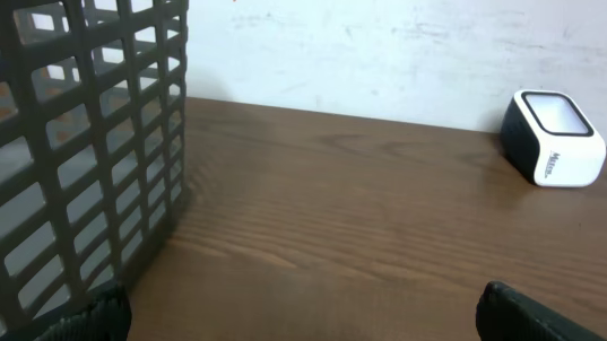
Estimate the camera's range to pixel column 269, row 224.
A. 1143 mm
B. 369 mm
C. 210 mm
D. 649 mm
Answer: B. 369 mm
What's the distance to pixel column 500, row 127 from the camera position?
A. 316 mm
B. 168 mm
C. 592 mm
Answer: C. 592 mm
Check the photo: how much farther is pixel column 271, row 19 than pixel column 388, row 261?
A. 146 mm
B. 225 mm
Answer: B. 225 mm
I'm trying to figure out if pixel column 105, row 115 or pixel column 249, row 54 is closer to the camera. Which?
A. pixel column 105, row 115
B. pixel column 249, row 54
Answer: A. pixel column 105, row 115
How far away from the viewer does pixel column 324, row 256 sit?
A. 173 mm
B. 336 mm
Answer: B. 336 mm
